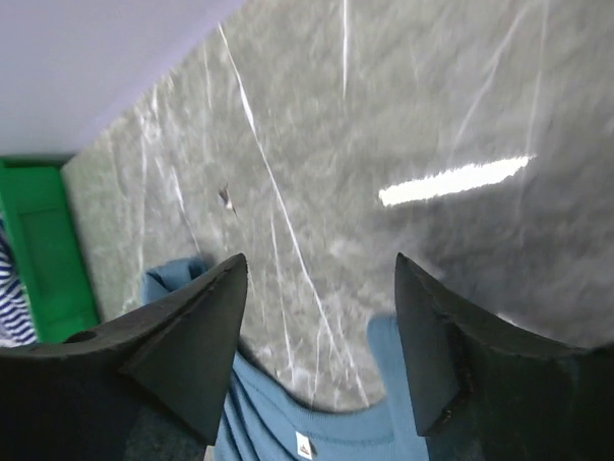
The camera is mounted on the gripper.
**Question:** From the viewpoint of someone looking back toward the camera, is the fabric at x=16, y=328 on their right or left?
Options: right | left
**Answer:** right

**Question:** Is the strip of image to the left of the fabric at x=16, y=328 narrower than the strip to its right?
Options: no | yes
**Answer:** yes

